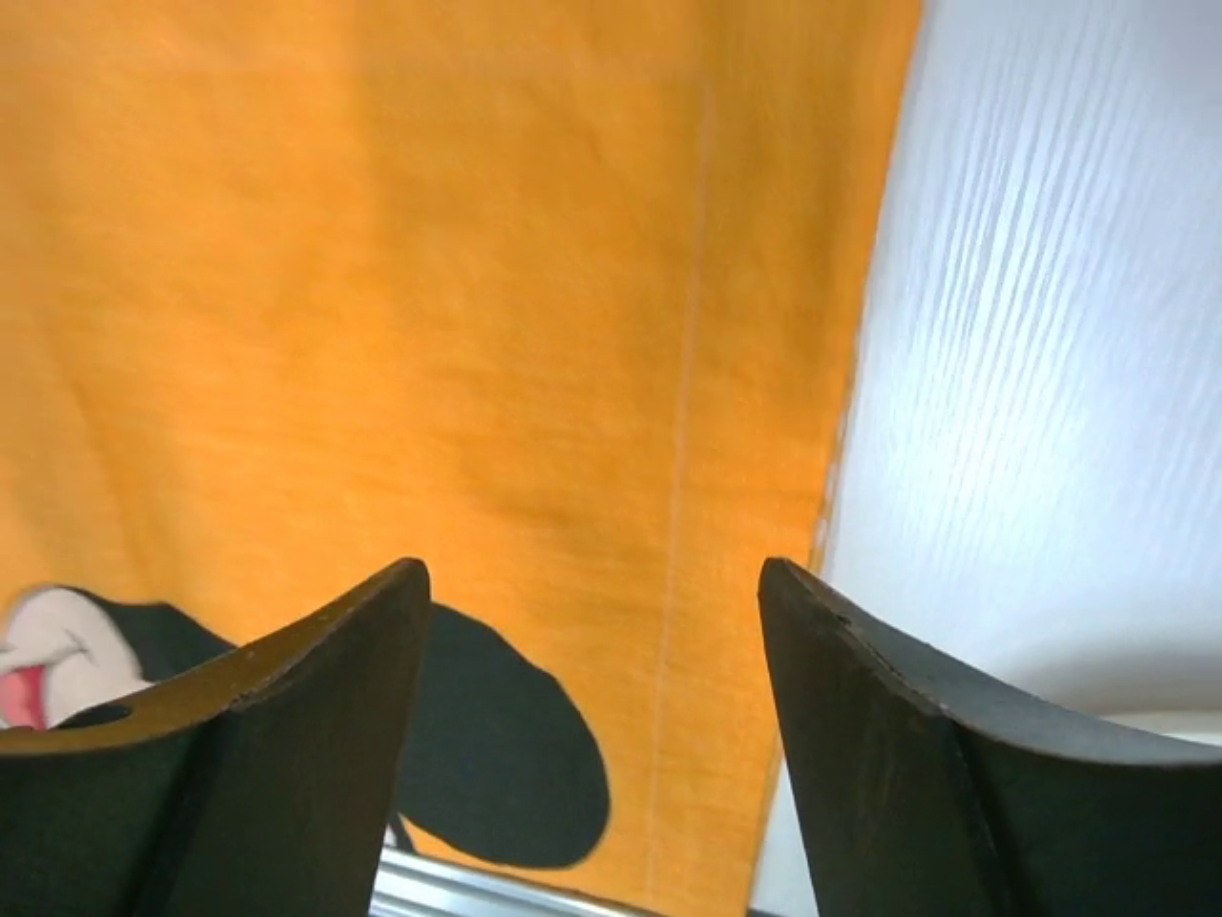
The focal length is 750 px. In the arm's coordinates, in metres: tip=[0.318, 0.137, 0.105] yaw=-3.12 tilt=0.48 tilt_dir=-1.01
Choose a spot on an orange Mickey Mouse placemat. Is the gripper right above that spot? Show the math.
Orange Mickey Mouse placemat: at (478, 287)
Spot straight below the gripper: (676, 398)
Gap right in the image ~ -0.063 m
Gap up in the image ~ 0.030 m
Image right, in the arm's axes = (cos(yaw), sin(yaw)) = (cos(-3.12), sin(-3.12)) = (-1.000, -0.022)
Image up, in the arm's axes = (-sin(yaw), cos(yaw)) = (0.022, -1.000)
Move = gap right * image right + gap up * image up = -0.063 * (-1.000, -0.022) + 0.030 * (0.022, -1.000) = (0.064, -0.029) m
Goal = tip + move = (0.318, 0.137) + (0.064, -0.029) = (0.382, 0.108) m
Distance to move = sqrt(0.064**2 + (-0.029)**2) = 0.070 m
Lined up (within 0.02 m)? 0.070 >= 0.02, so no
